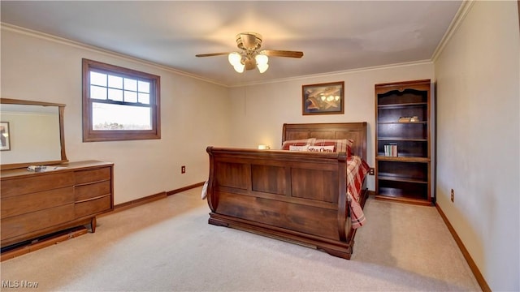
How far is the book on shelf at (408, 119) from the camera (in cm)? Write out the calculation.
Opposite edges: (398, 120), (418, 118)
True span ≈ 31.8 cm
Span in the image = sqrt((418 - 398)^2 + (120 - 118)^2) = 20 px
Focal length ≈ 240 px
Distance from the camera = focal length * true span / span in the image = 240 * 31.8 / 20 = 381.6 cm
